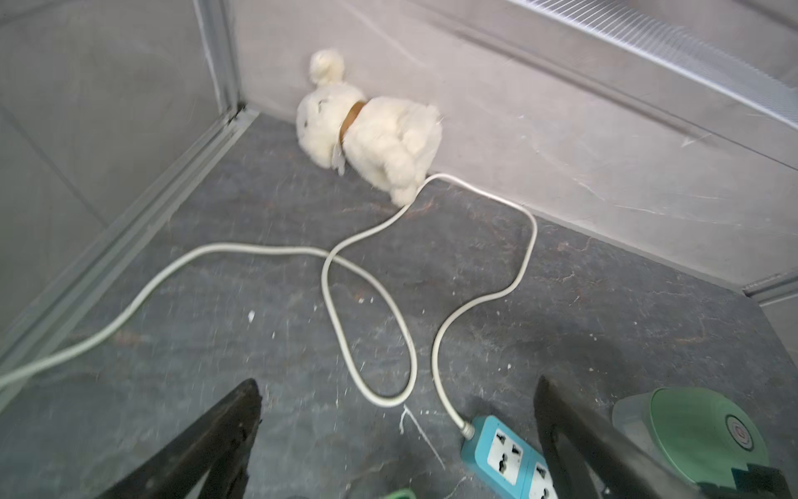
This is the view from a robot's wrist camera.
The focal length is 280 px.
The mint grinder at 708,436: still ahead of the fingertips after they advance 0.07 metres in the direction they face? Yes.
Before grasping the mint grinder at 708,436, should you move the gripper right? Yes.
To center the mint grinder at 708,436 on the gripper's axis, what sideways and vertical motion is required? Right by 0.315 metres / down by 0.208 metres.
